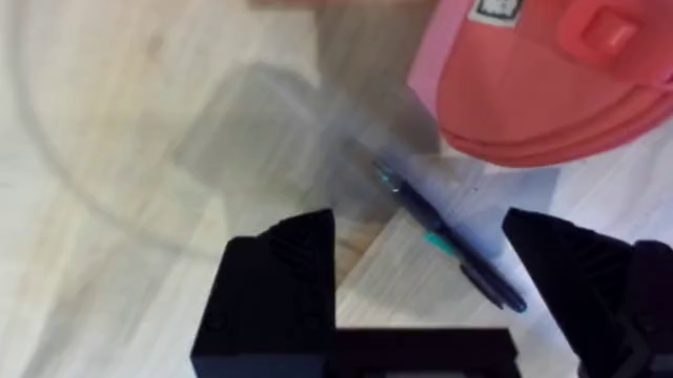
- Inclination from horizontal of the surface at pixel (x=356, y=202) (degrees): 0
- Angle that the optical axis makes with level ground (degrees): 66
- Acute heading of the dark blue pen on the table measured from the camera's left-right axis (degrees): 46
